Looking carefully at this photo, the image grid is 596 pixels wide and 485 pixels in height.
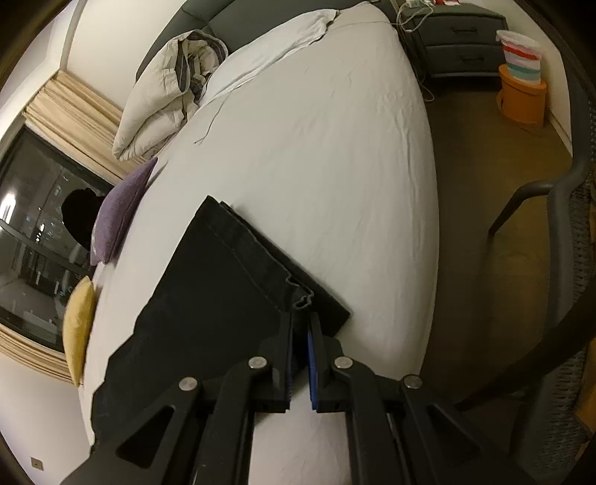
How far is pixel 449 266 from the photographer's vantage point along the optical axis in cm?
52.5

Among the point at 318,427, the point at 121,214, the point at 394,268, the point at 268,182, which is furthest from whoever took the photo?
the point at 121,214

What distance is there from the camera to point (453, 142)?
647 mm

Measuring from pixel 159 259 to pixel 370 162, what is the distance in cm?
31.5

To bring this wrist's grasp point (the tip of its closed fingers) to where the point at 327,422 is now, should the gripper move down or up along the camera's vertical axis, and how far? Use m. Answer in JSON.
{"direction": "down", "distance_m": 0.044}

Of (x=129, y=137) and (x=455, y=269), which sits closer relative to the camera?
(x=455, y=269)

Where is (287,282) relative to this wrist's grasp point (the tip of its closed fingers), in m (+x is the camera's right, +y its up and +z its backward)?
(-0.007, 0.024, 0.004)

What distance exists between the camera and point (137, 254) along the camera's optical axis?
404 mm

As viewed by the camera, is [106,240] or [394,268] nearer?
[394,268]

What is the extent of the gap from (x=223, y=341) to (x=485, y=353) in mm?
577

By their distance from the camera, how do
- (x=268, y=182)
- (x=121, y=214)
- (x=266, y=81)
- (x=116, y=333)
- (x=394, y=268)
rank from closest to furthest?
(x=394, y=268) → (x=268, y=182) → (x=116, y=333) → (x=266, y=81) → (x=121, y=214)

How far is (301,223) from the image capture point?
16.2cm

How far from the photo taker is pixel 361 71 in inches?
8.98

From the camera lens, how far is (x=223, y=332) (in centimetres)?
14.4

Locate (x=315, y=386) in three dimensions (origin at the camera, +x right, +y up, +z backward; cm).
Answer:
(0.6, -4.2, -6.8)

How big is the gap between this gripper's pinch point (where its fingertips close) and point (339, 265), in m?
0.040

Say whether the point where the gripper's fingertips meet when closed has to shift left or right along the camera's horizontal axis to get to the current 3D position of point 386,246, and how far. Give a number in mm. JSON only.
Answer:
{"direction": "right", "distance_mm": 49}

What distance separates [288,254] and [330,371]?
0.094 m

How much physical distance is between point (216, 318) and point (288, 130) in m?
0.218

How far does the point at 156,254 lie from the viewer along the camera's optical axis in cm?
32.7

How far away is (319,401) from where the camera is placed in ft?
0.204

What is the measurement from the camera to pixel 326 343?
0.089m

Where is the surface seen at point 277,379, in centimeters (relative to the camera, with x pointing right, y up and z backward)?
(-0.7, -4.1, -7.0)

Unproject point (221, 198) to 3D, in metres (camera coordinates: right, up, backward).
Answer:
(-0.092, 0.073, -0.258)

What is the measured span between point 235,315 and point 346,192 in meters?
0.112

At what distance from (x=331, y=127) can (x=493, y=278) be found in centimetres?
55.9

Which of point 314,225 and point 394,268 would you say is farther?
point 314,225
